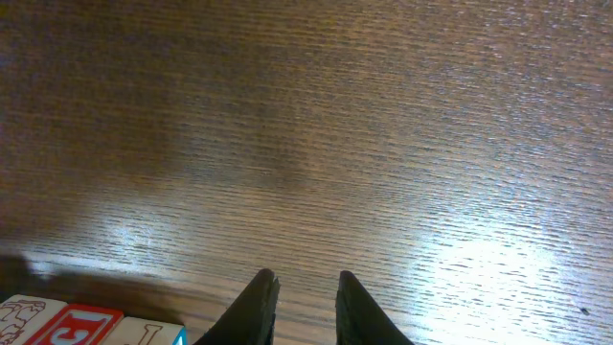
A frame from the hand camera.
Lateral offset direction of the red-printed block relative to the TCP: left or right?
Confirmed: left.

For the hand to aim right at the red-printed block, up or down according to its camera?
In the picture, down.

